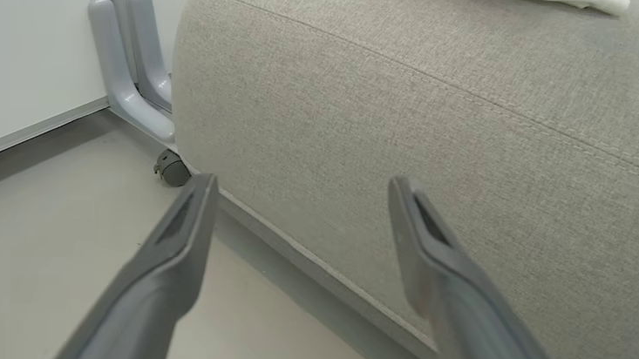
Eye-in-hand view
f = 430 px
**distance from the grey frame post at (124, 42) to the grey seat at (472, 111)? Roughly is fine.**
58 centimeters.

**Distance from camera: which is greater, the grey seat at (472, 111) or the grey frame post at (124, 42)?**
The grey frame post.

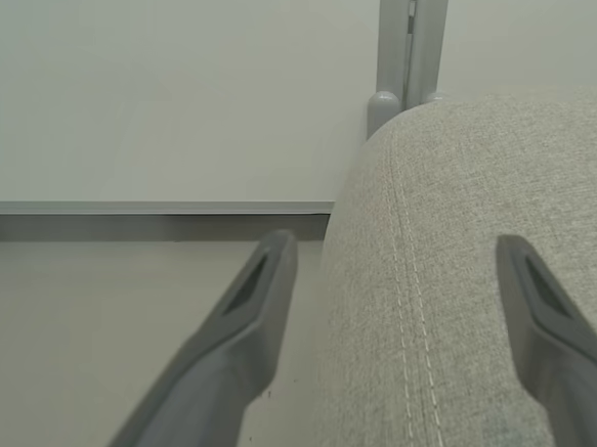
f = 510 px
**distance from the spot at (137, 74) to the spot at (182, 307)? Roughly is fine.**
28 centimeters.

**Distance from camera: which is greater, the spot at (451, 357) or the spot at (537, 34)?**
The spot at (537, 34).

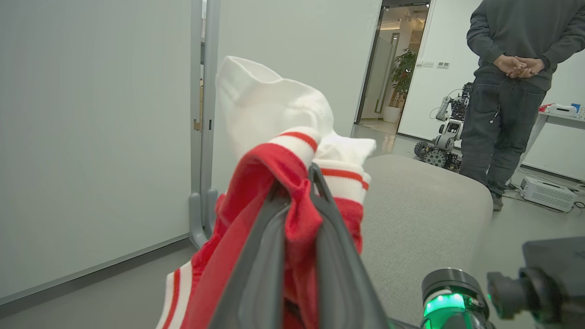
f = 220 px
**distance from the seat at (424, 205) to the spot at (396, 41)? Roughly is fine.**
416 centimeters.

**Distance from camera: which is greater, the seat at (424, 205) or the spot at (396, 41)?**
The spot at (396, 41).

